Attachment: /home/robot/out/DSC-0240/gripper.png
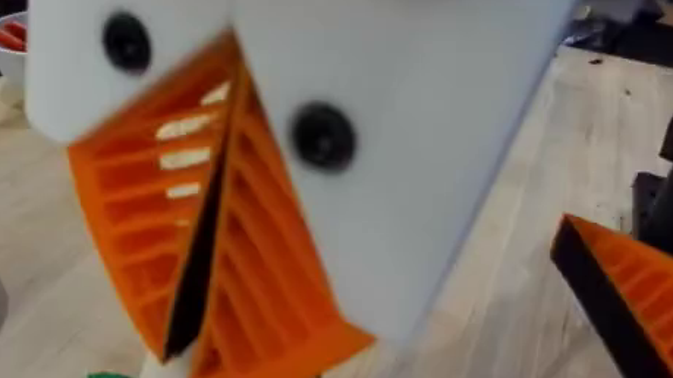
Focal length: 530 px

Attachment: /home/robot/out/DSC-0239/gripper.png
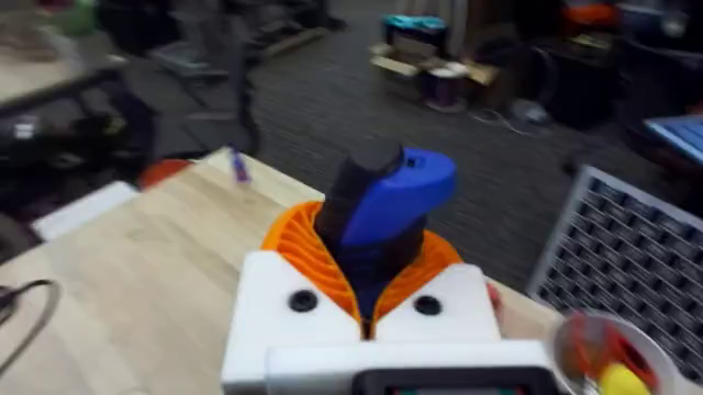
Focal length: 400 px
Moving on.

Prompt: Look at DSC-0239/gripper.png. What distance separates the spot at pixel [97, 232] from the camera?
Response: Maybe 0.852 m.

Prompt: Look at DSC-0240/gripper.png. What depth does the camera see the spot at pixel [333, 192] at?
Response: About 0.091 m from the camera.

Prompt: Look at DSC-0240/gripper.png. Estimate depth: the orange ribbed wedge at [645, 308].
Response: It's 0.162 m away.

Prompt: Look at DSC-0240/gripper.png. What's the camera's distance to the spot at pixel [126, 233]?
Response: Close to 0.133 m.

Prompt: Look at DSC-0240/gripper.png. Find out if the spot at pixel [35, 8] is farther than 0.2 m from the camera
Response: No.

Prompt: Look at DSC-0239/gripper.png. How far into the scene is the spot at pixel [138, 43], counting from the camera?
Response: I'd estimate 3.732 m.

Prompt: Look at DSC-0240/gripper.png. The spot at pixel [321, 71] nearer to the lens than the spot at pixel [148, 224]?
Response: Yes.

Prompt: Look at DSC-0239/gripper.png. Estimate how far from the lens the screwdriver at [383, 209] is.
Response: Looks like 0.145 m.

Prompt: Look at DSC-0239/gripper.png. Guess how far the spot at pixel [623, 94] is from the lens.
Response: Looks like 2.018 m.

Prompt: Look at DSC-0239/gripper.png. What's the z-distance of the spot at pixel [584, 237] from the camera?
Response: Approximately 1.550 m.

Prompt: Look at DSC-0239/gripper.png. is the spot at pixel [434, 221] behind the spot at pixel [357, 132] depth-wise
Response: No.

